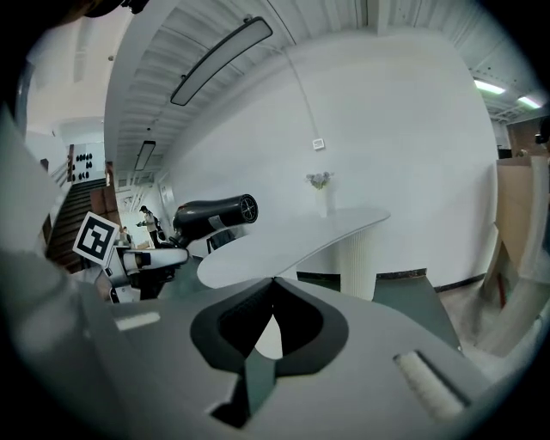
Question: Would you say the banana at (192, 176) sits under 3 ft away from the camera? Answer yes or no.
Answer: I don't see the banana anywhere in the frame.

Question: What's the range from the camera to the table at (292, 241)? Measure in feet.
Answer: Roughly 2.1 ft from the viewpoint.

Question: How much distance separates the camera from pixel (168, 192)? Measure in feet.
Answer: Depth: 8.5 ft.

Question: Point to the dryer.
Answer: (210, 215)

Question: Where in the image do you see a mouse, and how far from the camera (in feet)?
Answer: I can't find the mouse in this picture.

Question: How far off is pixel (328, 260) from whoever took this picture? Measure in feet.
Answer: Pixel (328, 260) sits about 4.0 ft away.

